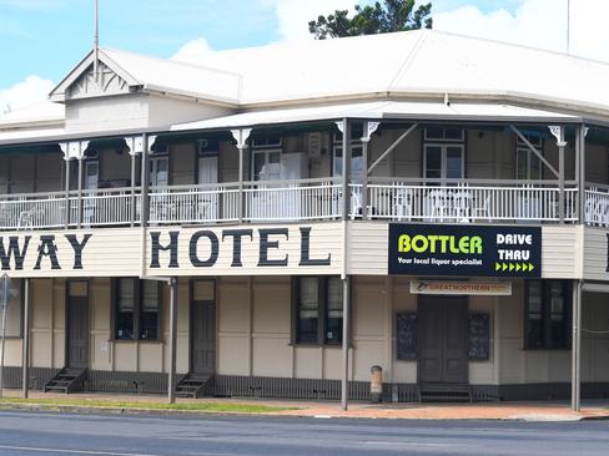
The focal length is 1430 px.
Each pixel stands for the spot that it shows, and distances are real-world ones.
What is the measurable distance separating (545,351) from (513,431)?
33.1 ft

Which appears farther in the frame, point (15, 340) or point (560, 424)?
point (15, 340)

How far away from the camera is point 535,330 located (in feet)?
111

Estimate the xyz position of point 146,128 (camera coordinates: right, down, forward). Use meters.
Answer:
(-3.69, -2.32, 33.39)

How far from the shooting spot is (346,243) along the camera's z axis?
30453 millimetres

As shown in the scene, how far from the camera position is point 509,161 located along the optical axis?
3335 centimetres

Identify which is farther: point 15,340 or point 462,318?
point 15,340

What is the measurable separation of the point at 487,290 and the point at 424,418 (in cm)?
395

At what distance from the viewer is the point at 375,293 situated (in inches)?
1309

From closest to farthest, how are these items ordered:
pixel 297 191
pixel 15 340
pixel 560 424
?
pixel 560 424 → pixel 297 191 → pixel 15 340

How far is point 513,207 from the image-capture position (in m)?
31.2

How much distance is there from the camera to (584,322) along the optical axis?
114 ft

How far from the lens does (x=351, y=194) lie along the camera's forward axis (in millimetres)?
30892

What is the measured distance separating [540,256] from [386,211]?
344 centimetres

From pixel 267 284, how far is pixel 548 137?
759cm

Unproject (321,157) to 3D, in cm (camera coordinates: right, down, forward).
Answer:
(40, -168, 3410)

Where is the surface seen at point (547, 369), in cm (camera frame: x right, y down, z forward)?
(570, 333, 3368)

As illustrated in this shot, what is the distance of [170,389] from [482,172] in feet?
28.7

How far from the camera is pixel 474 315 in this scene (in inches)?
1297

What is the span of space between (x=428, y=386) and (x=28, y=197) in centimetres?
1149

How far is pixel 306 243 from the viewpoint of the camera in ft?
102

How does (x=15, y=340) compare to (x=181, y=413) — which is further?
(x=15, y=340)

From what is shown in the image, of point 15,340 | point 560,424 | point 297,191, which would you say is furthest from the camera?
point 15,340
